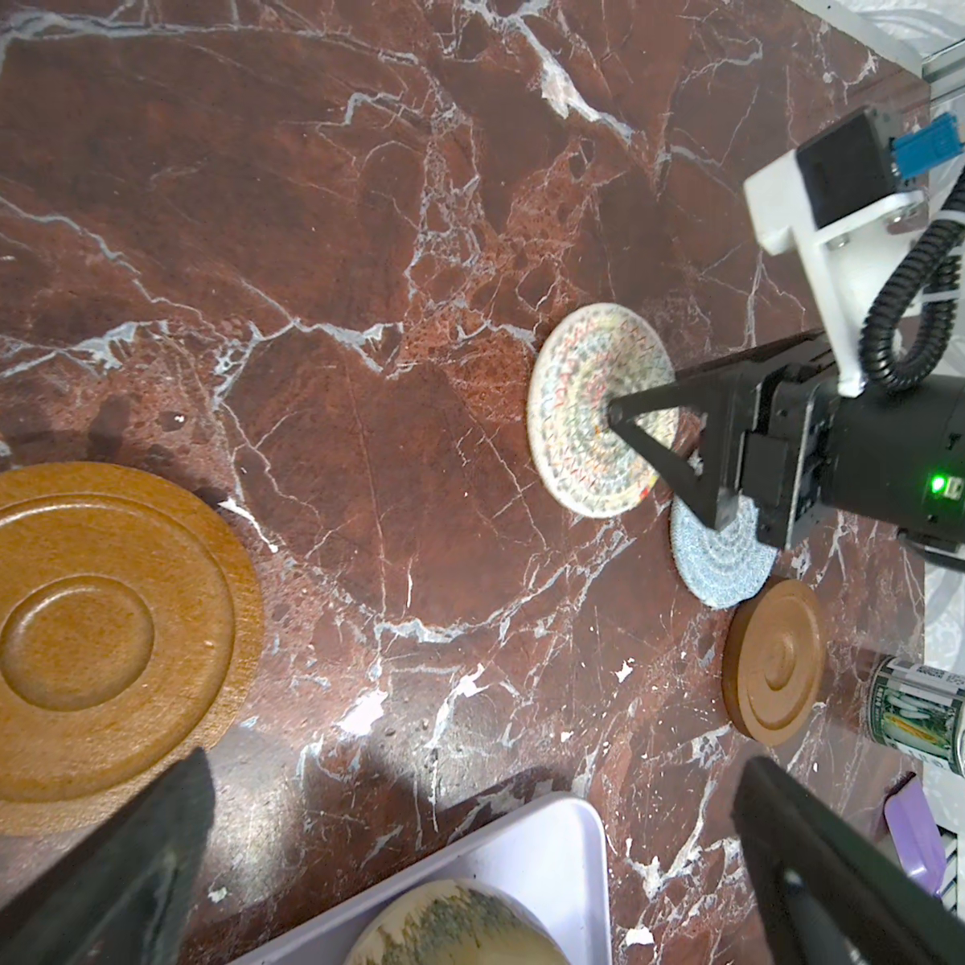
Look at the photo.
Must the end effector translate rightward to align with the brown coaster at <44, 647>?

No.

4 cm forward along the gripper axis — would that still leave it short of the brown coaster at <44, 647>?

Yes.

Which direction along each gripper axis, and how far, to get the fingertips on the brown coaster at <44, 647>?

Left 13.4 cm, down 3.3 cm and forward 6.7 cm.

